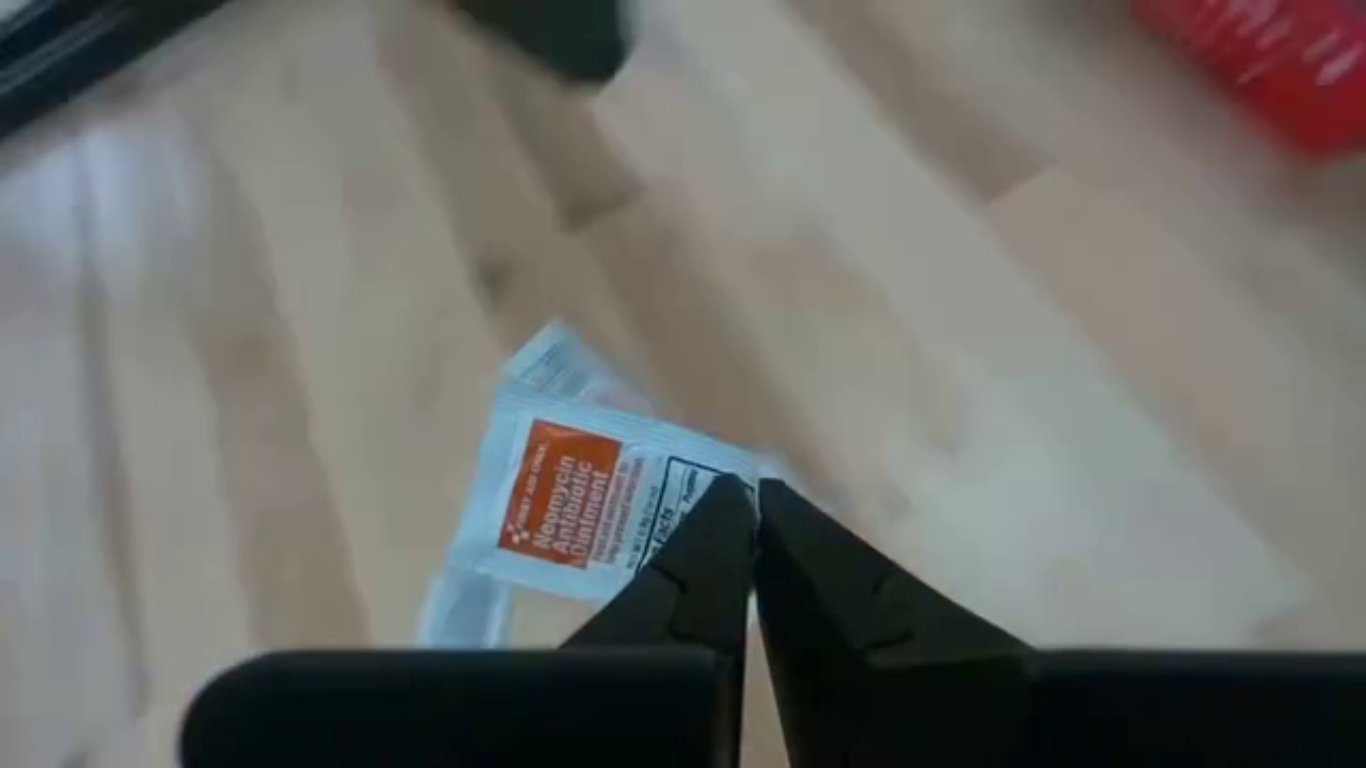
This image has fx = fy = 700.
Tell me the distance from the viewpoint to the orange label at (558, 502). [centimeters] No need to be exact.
11 cm from the camera.

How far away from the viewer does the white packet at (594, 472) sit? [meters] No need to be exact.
I'd estimate 0.11 m.

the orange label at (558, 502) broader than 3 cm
No

